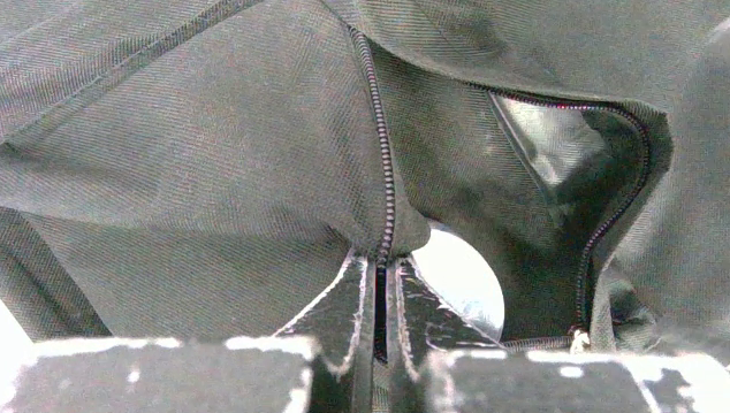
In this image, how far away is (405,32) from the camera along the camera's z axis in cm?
16.4

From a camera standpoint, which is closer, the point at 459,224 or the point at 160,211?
the point at 160,211

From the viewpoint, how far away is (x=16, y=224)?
20.5cm

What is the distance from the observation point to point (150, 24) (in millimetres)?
173

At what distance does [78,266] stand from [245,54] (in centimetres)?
10.8

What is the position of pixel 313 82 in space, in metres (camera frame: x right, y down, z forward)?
(-0.016, -0.040, 0.158)

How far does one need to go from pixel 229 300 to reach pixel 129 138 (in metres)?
0.065

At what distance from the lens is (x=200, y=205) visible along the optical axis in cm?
16.1

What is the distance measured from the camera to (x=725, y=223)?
0.717 ft

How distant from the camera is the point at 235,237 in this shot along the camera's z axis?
0.167m

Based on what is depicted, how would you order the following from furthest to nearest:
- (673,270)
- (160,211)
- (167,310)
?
(673,270) > (167,310) > (160,211)

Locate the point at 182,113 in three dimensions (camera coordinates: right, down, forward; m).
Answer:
(-0.059, -0.030, 0.163)

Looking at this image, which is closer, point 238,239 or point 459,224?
point 238,239

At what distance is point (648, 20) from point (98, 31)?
8.76 inches

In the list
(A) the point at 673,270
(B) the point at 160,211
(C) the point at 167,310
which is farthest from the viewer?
(A) the point at 673,270

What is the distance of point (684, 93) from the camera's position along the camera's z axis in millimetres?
219

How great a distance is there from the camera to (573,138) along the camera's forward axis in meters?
0.202

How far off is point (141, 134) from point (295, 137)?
53mm

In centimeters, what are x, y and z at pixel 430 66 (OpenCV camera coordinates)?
(2.2, -4.8, 16.6)

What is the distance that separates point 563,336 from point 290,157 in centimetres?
13.5

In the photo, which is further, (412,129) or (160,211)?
(412,129)

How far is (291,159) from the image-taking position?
0.509ft

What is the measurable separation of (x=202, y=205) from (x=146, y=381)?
13.3 cm
